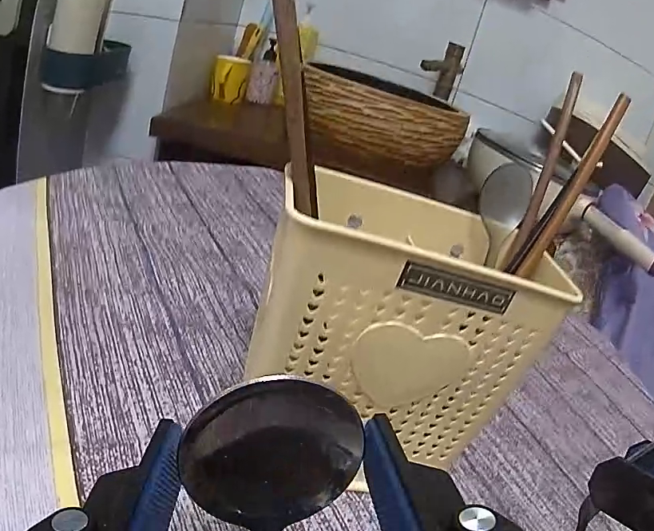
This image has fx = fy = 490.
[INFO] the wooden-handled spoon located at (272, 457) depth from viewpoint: 11 cm
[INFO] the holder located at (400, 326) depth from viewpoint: 20 cm
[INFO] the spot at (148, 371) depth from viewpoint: 29 cm
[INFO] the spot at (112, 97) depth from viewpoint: 86 cm
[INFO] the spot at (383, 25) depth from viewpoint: 112 cm
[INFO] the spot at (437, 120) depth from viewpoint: 84 cm
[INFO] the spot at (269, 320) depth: 20 cm
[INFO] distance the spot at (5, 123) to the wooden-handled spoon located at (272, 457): 76 cm
